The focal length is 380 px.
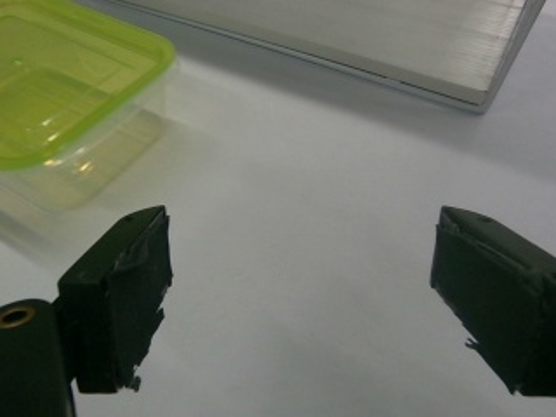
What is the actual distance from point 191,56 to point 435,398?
26.3 cm

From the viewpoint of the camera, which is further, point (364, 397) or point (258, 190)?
point (258, 190)

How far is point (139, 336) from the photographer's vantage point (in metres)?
0.077

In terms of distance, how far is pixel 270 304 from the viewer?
6.47 inches

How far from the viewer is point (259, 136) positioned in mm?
228

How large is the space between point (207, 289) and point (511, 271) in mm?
126

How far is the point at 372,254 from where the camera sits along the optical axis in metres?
0.178

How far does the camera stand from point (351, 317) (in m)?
0.161

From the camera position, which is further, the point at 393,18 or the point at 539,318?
the point at 393,18

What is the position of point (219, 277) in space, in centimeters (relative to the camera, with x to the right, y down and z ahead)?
(-2.7, 3.1, 17.3)

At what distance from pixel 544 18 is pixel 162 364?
366 millimetres

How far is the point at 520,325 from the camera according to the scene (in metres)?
0.070

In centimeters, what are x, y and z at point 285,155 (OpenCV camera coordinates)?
(0.4, -3.0, 21.7)

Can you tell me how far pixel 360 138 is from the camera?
225 mm

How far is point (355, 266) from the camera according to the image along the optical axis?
0.573 feet

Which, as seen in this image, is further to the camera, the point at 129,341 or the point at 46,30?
the point at 46,30
